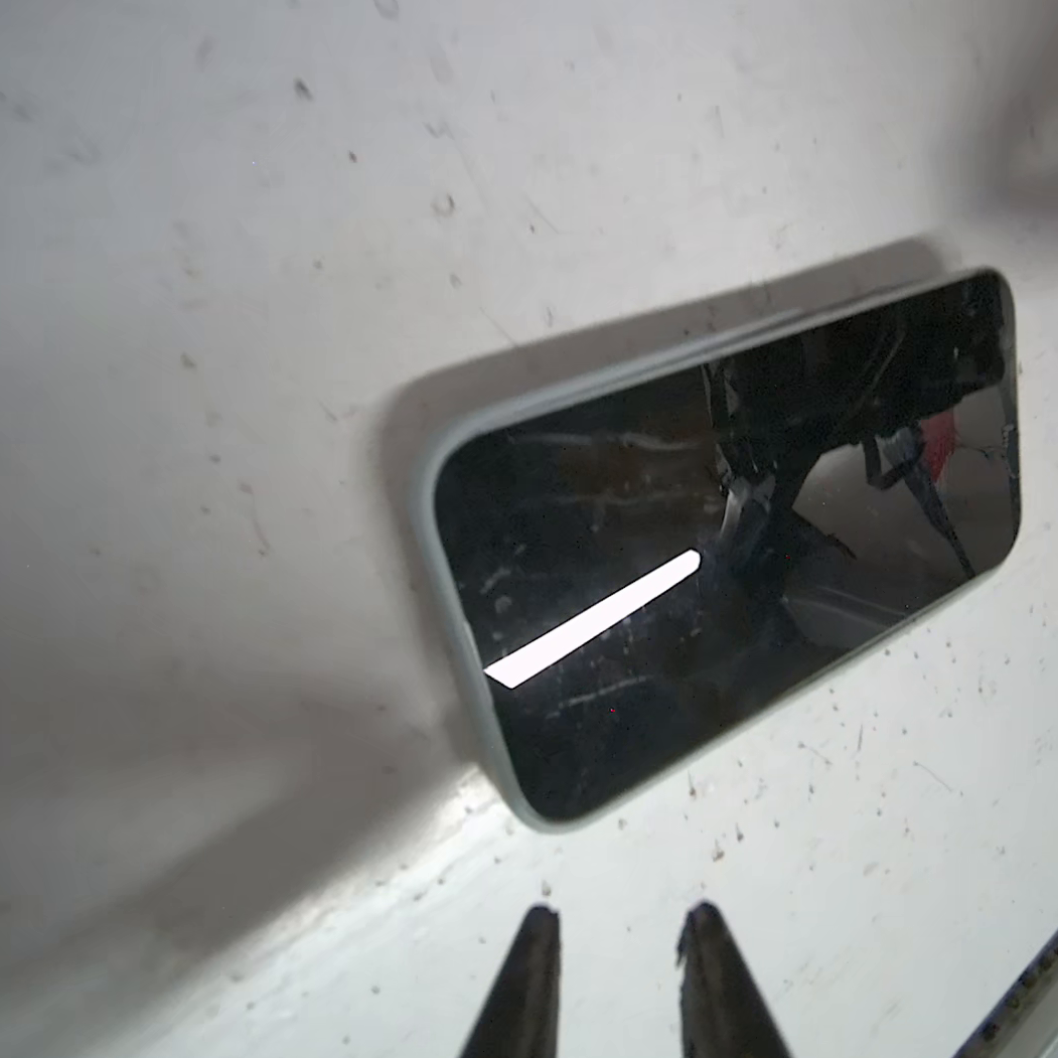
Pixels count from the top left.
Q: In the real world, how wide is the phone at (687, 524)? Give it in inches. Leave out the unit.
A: 2.8
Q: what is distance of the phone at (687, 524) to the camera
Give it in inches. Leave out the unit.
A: 5.1
